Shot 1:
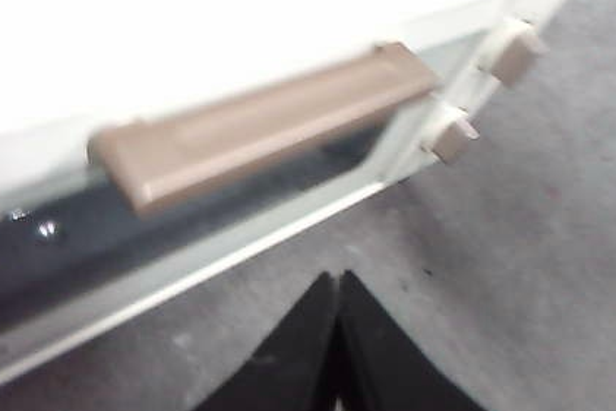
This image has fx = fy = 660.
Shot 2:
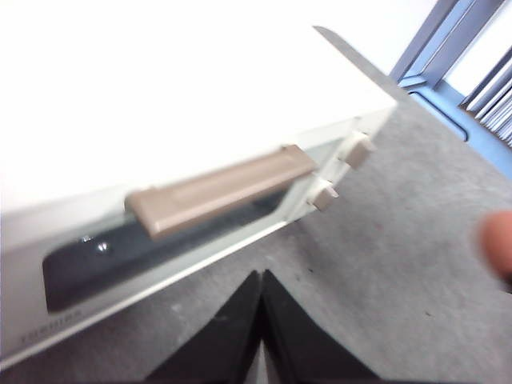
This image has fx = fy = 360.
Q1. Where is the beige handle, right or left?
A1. Left

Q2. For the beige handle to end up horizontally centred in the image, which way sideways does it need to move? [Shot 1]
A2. Right

